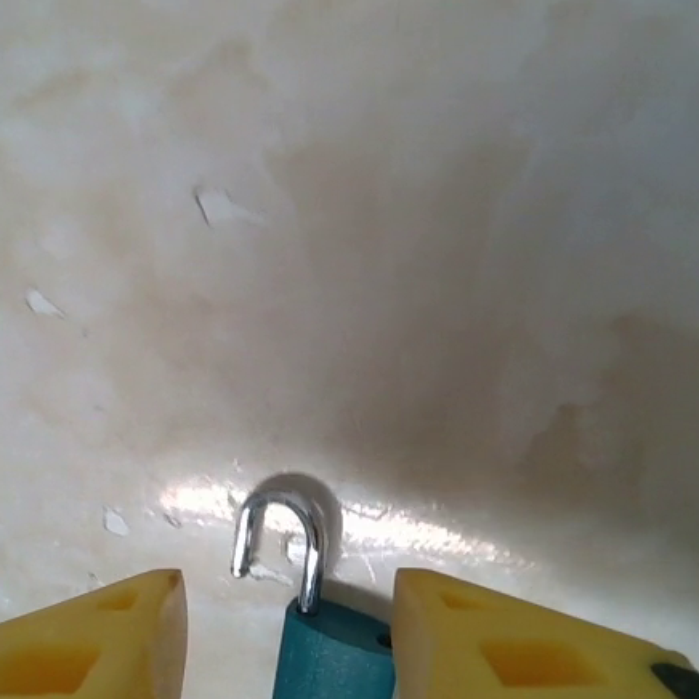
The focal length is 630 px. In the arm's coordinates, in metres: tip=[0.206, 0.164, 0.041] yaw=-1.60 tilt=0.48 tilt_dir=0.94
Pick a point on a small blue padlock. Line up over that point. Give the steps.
Small blue padlock: at (334, 674)
Going straight down, the gripper lands at: (358, 510)
Gap right in the picture ≈ -0.001 m
Gap up in the picture ≈ -0.029 m
Picture right, in the arm's axes = (cos(yaw), sin(yaw)) = (cos(-1.60), sin(-1.60)) = (-0.029, -1.000)
Picture up, in the arm's axes = (-sin(yaw), cos(yaw)) = (1.000, -0.029)
Move = gap right * picture right + gap up * picture up = -0.001 * (-0.029, -1.000) + (-0.029) * (1.000, -0.029) = (-0.029, 0.002) m
Target = tip + move = (0.206, 0.164) + (-0.029, 0.002) = (0.177, 0.166) m
Length of the move = sqrt((-0.029)^2 + 0.002^2) = 0.029 m
Lined up already (within 0.02 m)? 0.029 >= 0.02, so no
